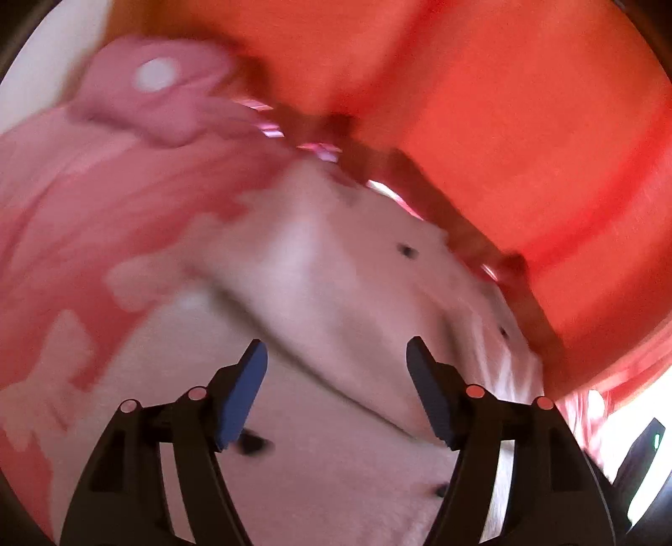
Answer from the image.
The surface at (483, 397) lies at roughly 7 cm from the camera.
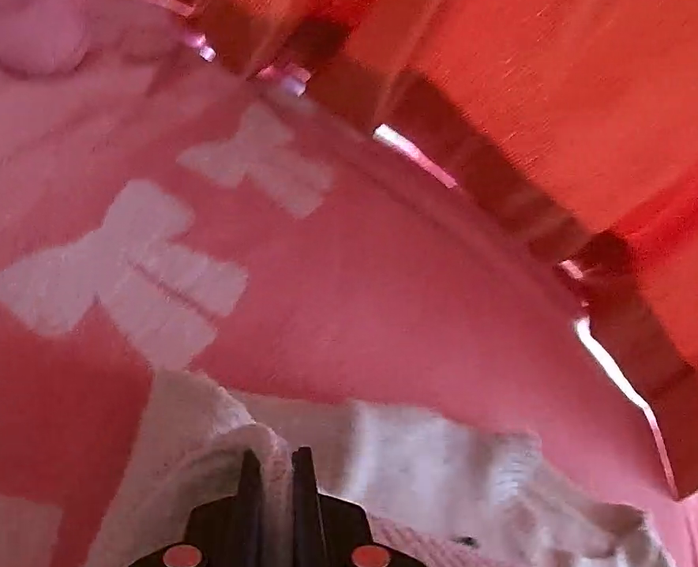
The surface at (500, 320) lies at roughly 37 cm from the camera.
